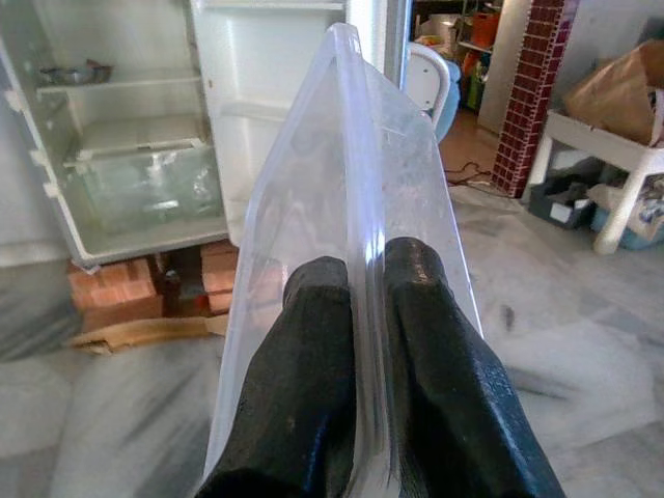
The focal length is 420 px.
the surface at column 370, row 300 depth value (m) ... 0.081
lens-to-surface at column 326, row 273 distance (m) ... 0.080
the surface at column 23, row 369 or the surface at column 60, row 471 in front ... surface at column 60, row 471
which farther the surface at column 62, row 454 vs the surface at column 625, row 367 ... surface at column 625, row 367
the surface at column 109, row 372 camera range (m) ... 1.062
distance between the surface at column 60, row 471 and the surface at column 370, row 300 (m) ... 1.081
